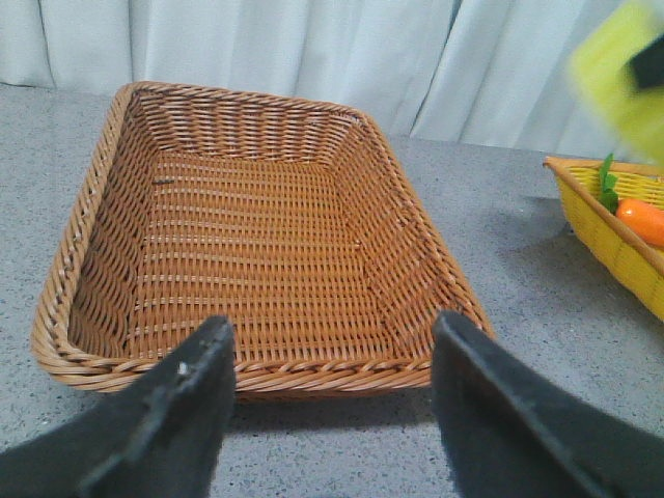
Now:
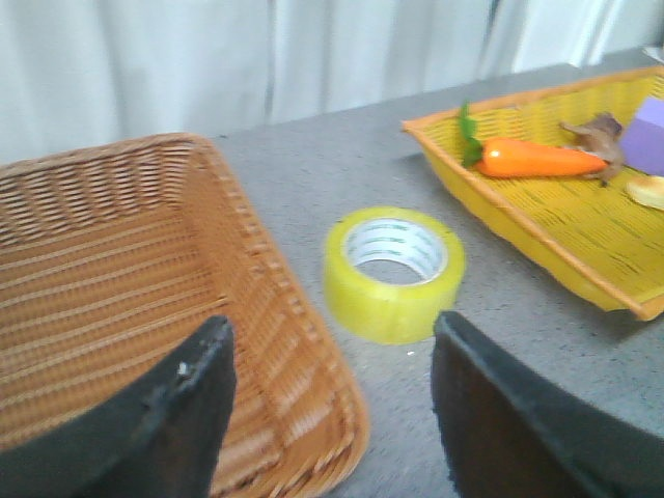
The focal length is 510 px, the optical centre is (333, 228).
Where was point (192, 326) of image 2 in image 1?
[328, 255]
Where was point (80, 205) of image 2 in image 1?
[252, 141]
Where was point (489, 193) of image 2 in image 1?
[627, 230]
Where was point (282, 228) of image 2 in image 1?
hidden
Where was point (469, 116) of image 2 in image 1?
[610, 172]
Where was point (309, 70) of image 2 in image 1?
[462, 98]
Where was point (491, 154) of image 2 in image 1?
[625, 211]
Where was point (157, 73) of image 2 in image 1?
[338, 61]
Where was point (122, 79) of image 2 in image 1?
[308, 59]
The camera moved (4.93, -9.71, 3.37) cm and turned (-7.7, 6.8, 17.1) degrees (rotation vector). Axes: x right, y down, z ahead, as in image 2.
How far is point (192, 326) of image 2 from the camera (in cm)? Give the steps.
Same point in image 1: (328, 255)
Lens distortion: small
With the camera's turn undone = (328, 255) rotated by (7.7, -6.8, -17.1) degrees = (266, 197)
Disparity in y = 197 - 326 = -129 px
Pixels from centre = 197 - 228 = -31 px
Depth = (focal length * move down - pixels from centre * move ahead) / disparity = (510 * (-9.71) - (-31) * 3.37) / (-129) = (-4952.1 - (-104.47)) / (-129) = -4847.63 / (-129) = 37.6 cm
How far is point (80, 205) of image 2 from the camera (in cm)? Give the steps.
Same point in image 1: (252, 141)
Lens distortion: small
With the camera's turn undone = (252, 141) rotated by (7.7, -6.8, -17.1) degrees = (152, 105)
Disparity in y = 105 - 205 = -100 px
Pixels from centre = 105 - 228 = -123 px
Depth = (focal length * move down - pixels from centre * move ahead) / disparity = (510 * (-9.71) - (-123) * 3.37) / (-100) = (-4952.1 - (-414.51)) / (-100) = -4537.59 / (-100) = 45.4 cm
